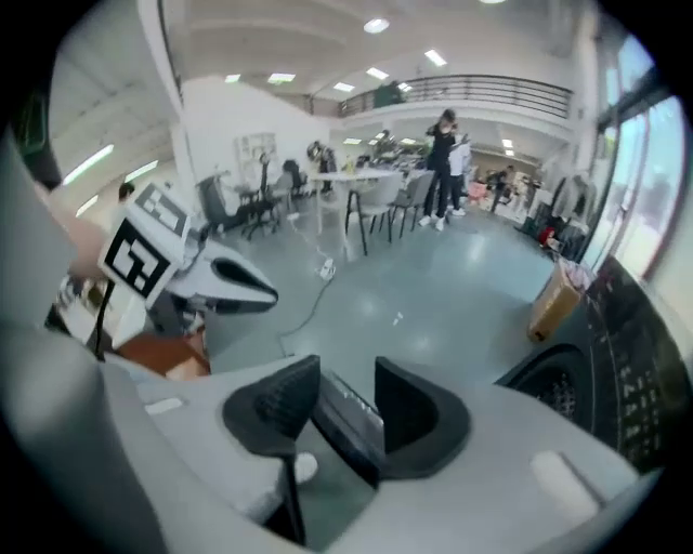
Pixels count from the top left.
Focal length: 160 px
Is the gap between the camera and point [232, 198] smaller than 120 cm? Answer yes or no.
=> no
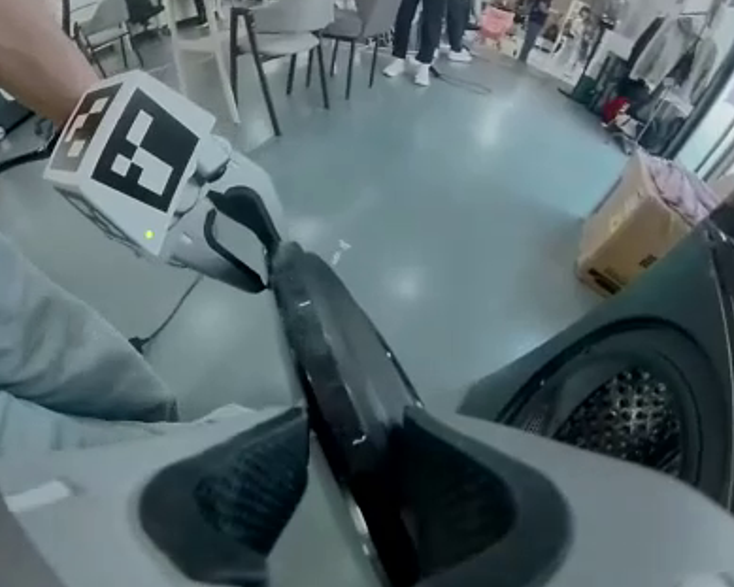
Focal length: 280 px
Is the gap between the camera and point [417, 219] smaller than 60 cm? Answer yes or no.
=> no
